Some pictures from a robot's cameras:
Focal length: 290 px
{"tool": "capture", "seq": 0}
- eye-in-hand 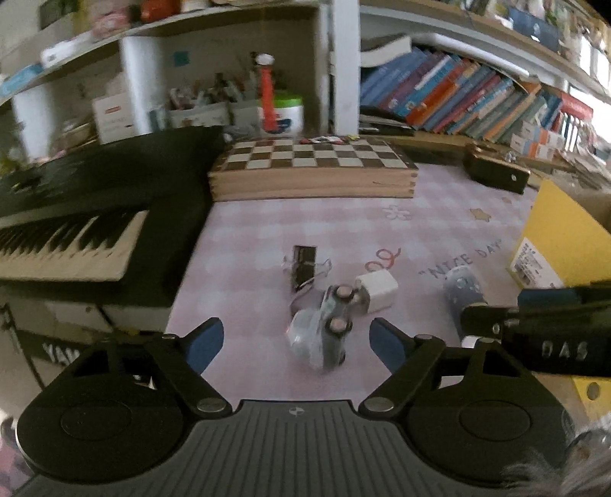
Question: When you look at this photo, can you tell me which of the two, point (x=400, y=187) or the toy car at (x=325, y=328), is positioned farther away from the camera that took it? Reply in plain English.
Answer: As for point (x=400, y=187) and the toy car at (x=325, y=328), the farther away is point (x=400, y=187).

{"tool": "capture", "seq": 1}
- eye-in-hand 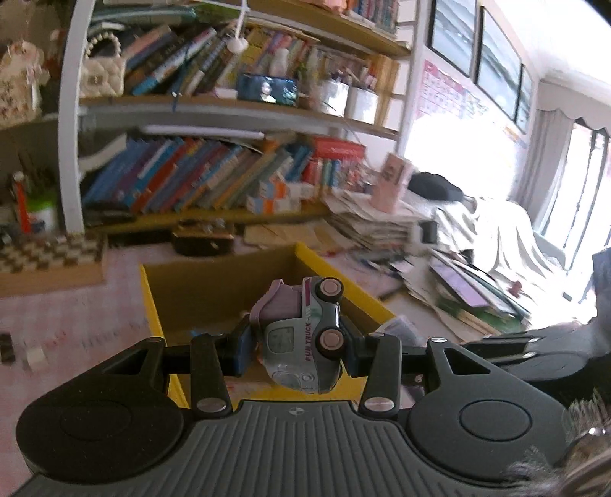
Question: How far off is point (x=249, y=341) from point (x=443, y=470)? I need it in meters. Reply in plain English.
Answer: The estimated distance from point (x=249, y=341) to point (x=443, y=470) is 0.093 metres.

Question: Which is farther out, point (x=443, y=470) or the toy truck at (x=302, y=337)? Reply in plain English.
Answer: Ranking point (x=443, y=470) and the toy truck at (x=302, y=337) by depth, the farther comes out as the toy truck at (x=302, y=337).

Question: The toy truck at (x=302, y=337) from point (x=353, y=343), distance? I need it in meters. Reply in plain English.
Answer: Taking depth into account, the toy truck at (x=302, y=337) and point (x=353, y=343) are 0.026 metres apart.

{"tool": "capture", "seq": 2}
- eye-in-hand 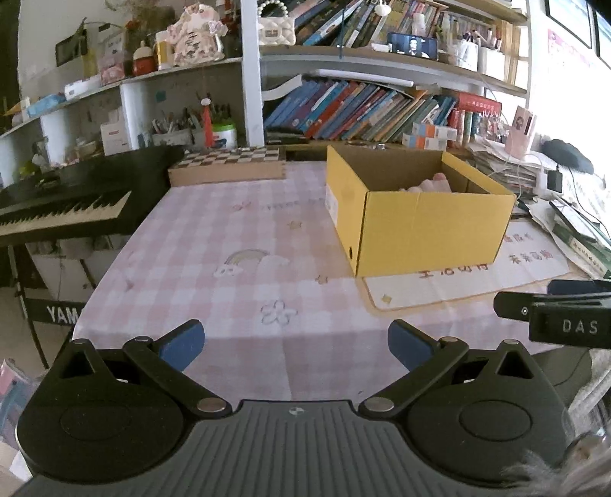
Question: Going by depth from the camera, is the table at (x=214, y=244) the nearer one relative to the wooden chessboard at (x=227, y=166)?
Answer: Yes.

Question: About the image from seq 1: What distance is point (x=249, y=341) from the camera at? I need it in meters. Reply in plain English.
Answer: By my estimate, point (x=249, y=341) is 0.116 metres from the camera.

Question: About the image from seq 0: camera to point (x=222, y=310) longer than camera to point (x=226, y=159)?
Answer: No.

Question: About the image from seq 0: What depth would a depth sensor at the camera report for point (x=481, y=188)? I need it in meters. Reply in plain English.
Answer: The depth at point (x=481, y=188) is 0.421 metres.

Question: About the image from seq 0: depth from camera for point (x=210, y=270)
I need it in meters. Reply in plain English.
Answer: Point (x=210, y=270) appears at a camera distance of 0.281 metres.

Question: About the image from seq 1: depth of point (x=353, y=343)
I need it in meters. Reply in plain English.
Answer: The z-distance from the camera to point (x=353, y=343) is 0.103 metres.

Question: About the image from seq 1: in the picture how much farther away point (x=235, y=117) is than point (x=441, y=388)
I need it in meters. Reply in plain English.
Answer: Depth-wise, point (x=235, y=117) exceeds point (x=441, y=388) by 0.662 metres.

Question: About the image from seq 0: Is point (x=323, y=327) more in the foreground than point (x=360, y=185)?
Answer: Yes.

